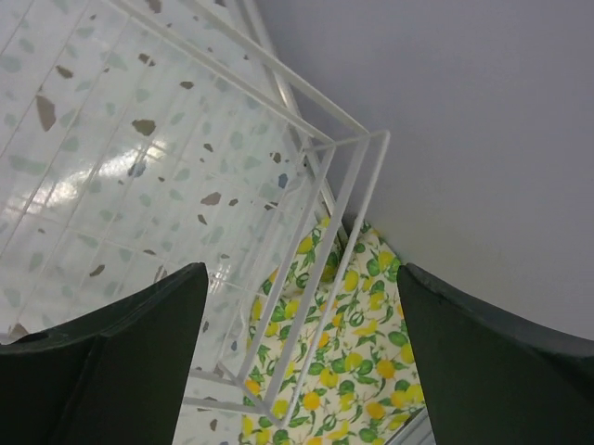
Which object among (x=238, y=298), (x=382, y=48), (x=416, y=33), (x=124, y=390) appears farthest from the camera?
(x=238, y=298)

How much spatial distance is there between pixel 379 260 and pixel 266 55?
0.250 m

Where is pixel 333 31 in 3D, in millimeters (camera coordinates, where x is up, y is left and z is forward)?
(186, -28, 343)

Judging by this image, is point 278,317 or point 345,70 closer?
point 345,70

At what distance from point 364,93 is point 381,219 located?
0.486 feet

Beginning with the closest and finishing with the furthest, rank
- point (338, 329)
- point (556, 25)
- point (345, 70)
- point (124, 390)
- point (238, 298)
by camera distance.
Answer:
point (124, 390) < point (556, 25) < point (345, 70) < point (238, 298) < point (338, 329)

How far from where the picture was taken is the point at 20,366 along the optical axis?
54 millimetres

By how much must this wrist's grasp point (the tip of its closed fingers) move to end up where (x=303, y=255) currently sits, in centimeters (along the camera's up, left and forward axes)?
(-1.3, 0.0, 26.3)

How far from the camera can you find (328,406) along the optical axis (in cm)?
44.4

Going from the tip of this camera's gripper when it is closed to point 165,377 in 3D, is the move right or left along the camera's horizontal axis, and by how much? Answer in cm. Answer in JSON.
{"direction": "left", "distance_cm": 4.0}

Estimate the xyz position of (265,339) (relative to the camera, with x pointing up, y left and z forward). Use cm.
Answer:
(-12.1, 4.2, 39.6)

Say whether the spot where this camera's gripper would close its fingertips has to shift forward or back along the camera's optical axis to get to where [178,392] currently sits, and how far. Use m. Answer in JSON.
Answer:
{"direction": "back", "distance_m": 0.031}

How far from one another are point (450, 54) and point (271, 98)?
0.624 feet

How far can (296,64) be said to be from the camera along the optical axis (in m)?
0.403

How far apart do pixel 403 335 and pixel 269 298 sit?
17.8cm

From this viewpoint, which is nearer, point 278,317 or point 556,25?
point 556,25

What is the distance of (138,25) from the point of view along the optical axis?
1.047ft

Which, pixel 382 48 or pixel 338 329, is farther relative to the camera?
pixel 338 329

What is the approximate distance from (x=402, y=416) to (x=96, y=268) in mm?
385

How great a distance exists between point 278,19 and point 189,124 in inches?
6.07

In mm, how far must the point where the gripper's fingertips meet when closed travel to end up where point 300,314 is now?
174

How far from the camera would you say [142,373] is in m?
0.092

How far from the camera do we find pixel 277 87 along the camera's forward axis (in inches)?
15.57

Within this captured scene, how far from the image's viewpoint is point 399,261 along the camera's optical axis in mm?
433

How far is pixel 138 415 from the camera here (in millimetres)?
91

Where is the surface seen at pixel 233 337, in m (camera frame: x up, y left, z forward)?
(-0.117, 0.076, 0.388)

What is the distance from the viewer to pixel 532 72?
22.8 centimetres
